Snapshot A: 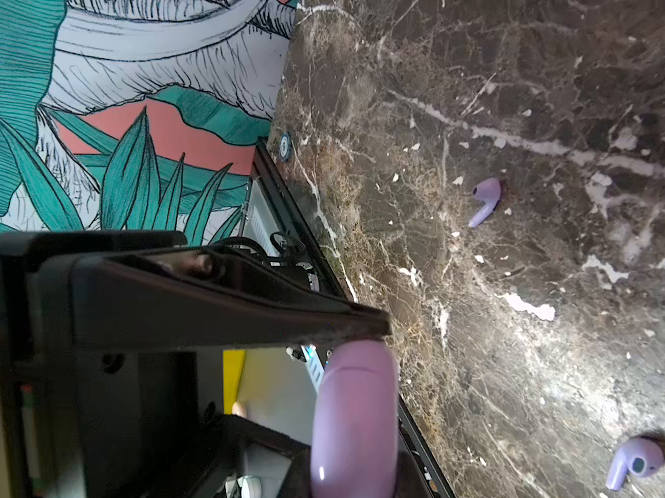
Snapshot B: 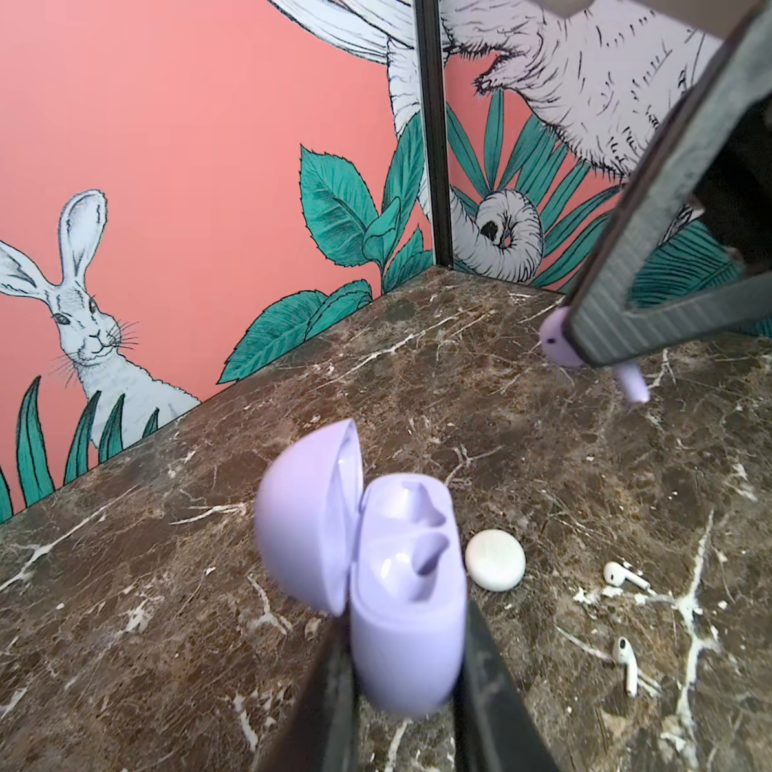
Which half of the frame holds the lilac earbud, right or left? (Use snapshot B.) right
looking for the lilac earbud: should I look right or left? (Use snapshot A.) right
